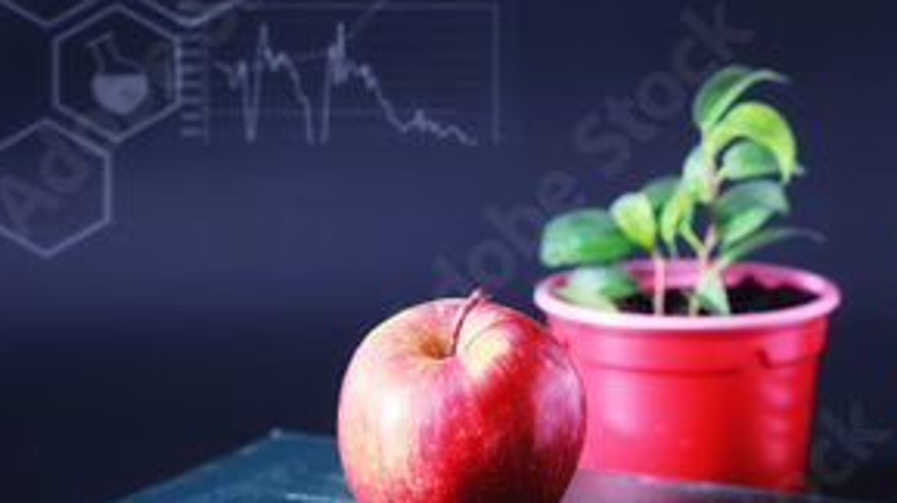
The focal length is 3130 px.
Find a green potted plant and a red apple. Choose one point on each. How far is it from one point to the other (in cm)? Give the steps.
Green potted plant: at (696, 305), depth ≈ 122.9 cm
Red apple: at (460, 426), depth ≈ 108.2 cm
Gap in the image plane ≈ 9.3 cm
Depth gap = 122.9 - 108.2 = 14.7 cm
Straight-line distance = sqrt(gap in the image plane^2 + depth gap^2) = sqrt(9.3^2 + 14.7^2) = 17.4 cm
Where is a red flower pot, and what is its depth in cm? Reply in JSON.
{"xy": [696, 380], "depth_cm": 120.9}
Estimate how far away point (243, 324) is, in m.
1.513
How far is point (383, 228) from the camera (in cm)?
154.6
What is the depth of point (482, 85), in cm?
154.5
